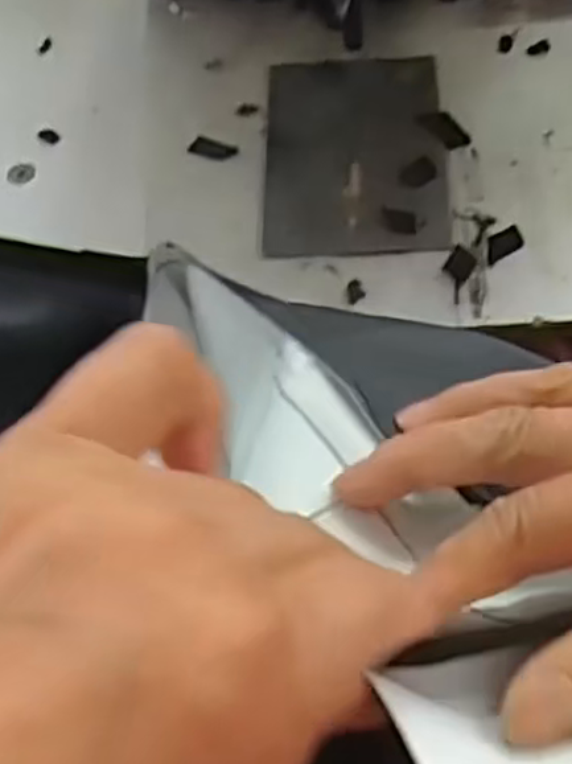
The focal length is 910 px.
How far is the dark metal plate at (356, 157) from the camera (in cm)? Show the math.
Edges: (356, 59), (356, 255)
True size ≈ 10.3 cm
Size in pixels = 255 - 59 = 196 px
Depth = focal length · true size / size in pixels = 910 · 10.3 / 196 = 47.8 cm
